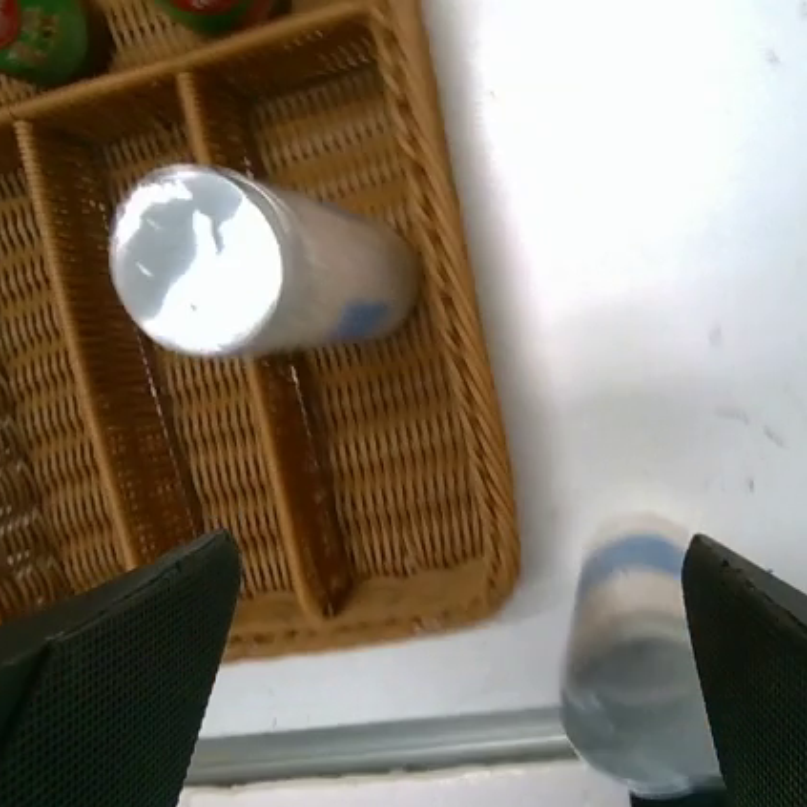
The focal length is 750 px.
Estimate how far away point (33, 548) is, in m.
0.42
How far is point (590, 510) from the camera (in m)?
0.38
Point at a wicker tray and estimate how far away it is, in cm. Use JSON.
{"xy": [306, 472], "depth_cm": 37.2}
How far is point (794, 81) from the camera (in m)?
0.33
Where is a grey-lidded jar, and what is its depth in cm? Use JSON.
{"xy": [229, 266], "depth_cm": 22.7}
